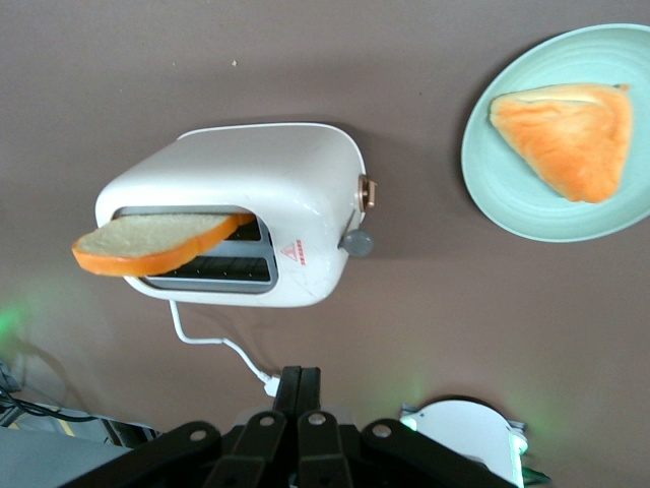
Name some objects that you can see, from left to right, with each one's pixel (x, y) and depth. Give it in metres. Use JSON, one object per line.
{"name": "bread slice", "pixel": [142, 245], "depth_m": 0.277}
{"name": "light blue plate", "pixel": [499, 181], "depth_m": 0.405}
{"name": "bread slice", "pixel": [577, 138], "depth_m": 0.332}

